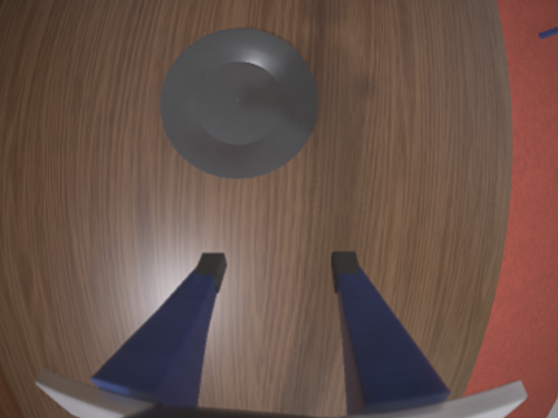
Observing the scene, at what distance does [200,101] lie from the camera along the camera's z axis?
11.62 inches

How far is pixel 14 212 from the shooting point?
26.9 cm

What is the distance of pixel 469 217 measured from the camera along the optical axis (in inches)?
14.82

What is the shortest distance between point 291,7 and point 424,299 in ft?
1.447

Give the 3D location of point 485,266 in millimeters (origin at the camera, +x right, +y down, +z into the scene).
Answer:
(347, 97, 395)

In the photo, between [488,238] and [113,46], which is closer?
[113,46]

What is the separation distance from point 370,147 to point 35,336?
0.531 m

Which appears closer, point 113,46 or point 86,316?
point 113,46

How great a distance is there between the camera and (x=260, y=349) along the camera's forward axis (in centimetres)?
34.1

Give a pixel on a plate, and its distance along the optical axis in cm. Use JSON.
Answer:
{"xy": [239, 103], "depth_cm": 30.2}

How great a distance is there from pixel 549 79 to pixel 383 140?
99.00 inches

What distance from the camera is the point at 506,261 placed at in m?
1.488

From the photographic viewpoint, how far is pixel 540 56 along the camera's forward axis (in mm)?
1411

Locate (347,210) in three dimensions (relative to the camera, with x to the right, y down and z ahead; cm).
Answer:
(8.1, 0.2, 34.0)

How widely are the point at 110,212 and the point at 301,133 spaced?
0.762ft

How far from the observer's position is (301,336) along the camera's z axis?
34.9 centimetres

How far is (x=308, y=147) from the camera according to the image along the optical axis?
324 mm

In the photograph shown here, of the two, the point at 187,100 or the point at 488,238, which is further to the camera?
the point at 488,238
